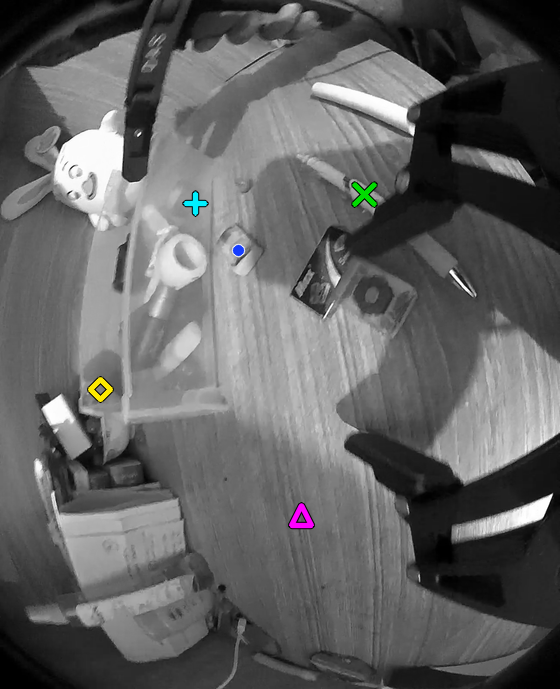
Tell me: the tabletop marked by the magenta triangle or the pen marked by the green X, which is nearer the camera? the pen
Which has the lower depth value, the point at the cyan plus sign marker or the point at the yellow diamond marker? the point at the cyan plus sign marker
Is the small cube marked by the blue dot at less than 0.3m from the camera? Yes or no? yes
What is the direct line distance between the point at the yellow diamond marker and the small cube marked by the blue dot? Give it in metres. about 0.212m
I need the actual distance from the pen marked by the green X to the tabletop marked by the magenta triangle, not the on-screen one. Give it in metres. about 0.191m
